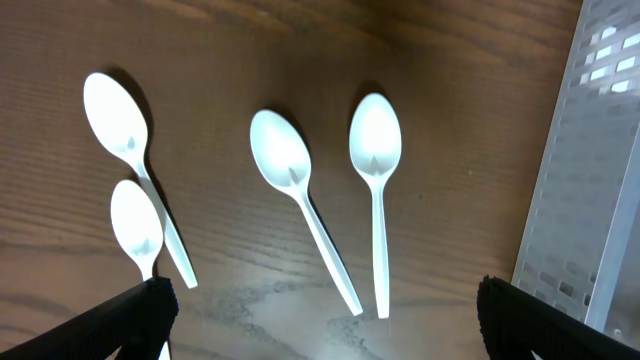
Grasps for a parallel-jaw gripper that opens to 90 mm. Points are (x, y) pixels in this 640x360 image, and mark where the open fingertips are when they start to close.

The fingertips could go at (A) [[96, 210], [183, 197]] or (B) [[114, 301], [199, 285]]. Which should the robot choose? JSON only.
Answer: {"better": "A", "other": "misses"}

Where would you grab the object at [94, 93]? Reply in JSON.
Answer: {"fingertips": [[84, 158], [175, 114]]}

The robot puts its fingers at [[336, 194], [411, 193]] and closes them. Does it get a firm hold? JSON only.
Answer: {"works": false, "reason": "slips"}

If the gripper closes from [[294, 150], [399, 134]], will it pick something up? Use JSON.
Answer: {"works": false, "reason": "blocked"}

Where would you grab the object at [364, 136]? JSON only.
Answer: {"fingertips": [[335, 146], [412, 144]]}

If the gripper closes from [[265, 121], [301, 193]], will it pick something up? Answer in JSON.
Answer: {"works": false, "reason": "too_narrow"}

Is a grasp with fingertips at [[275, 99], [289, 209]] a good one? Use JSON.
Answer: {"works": false, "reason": "slips"}

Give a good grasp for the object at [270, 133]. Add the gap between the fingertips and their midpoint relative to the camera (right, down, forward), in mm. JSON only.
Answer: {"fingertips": [[246, 172], [320, 142]], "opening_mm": 58, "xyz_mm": [-29, -17, 240]}

